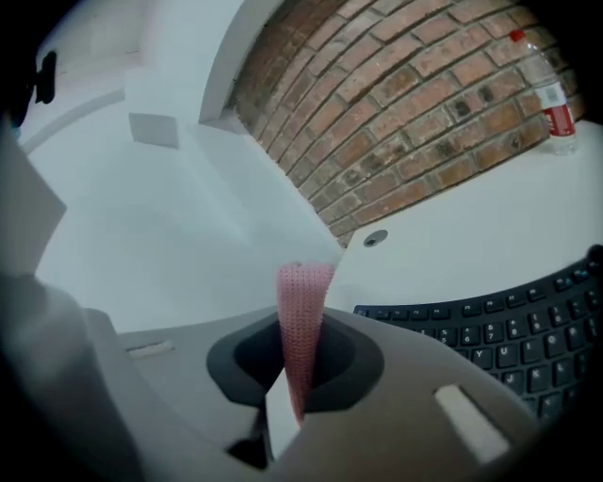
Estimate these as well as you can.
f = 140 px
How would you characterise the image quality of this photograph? The image is somewhat soft, with strong fisheye distortion and dark corners.
What's the depth of the point at (223, 226) in this frame? Around 41.5 centimetres.
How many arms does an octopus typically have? An octopus typically has eight arms.
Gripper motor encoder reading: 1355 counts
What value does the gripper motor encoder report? 1355 counts
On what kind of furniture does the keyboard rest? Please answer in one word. Desk
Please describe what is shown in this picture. A wide-angle view shows a gripper with a pink textured item at its centre, beside a white desk holding a black keyboard and a clear plastic bottle with a red cap, with a brick wall behind.
